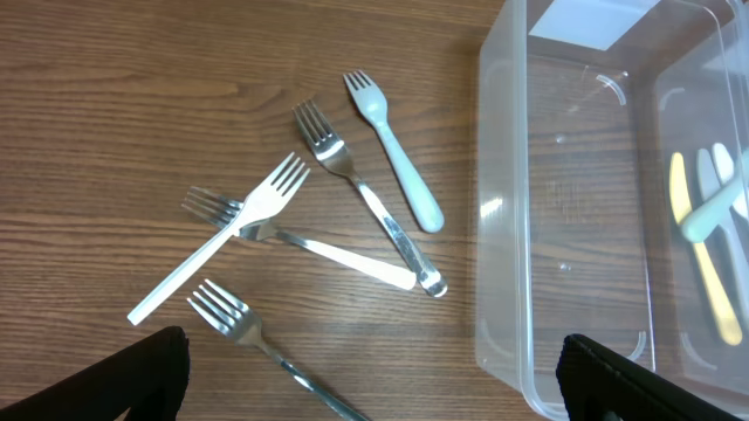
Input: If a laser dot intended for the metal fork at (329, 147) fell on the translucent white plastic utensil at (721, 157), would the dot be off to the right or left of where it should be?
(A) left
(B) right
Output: B
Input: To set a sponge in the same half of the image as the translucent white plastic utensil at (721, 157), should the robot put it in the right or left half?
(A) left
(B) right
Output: B
